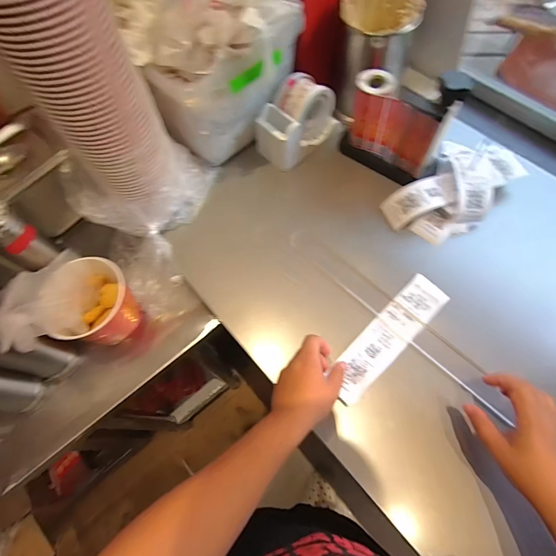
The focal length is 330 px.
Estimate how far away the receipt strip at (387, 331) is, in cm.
48.1
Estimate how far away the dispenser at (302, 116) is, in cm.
60.7
